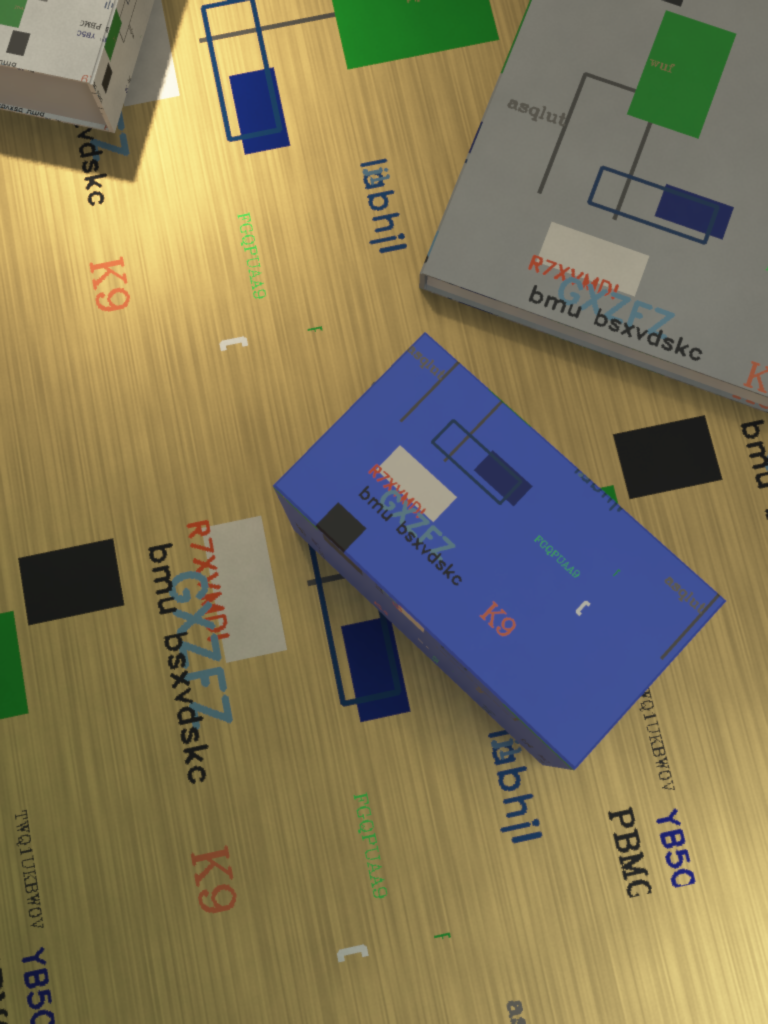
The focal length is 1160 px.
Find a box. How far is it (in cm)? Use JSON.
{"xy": [495, 554], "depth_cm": 34.9}
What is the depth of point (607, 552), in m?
0.349
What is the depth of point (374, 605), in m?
0.420
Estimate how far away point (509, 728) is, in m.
0.395
